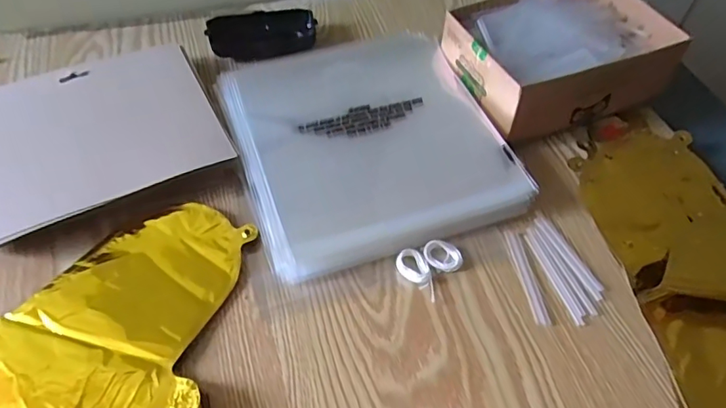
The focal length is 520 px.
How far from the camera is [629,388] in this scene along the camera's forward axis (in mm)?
348

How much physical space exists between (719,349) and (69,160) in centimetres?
52.7

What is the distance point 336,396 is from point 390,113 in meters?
0.248

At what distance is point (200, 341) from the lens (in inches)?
14.21

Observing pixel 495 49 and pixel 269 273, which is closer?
pixel 269 273

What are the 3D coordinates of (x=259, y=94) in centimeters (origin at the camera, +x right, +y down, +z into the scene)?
(-9.4, -9.9, 47.3)

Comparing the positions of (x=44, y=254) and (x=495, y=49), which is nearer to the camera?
(x=44, y=254)

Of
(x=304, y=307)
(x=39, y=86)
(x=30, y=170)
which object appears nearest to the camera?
(x=304, y=307)

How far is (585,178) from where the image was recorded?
457mm

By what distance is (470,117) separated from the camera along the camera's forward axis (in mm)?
463

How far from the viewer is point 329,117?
1.522 feet

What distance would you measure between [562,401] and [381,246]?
0.543ft

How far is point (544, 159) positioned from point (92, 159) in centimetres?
39.7

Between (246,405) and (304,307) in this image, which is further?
(304,307)

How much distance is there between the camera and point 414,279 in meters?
0.388

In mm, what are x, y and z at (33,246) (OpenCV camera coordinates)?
(-256, 33, 404)

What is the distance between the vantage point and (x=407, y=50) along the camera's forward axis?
0.518 metres

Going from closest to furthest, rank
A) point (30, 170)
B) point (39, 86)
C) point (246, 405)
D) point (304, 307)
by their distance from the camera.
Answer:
point (246, 405) → point (304, 307) → point (30, 170) → point (39, 86)

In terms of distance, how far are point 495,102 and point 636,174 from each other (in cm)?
13.9

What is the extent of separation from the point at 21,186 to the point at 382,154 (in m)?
0.294

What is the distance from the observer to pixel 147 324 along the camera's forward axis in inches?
14.28

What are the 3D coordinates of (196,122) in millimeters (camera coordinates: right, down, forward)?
(-148, -72, 463)

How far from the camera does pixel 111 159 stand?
0.444m
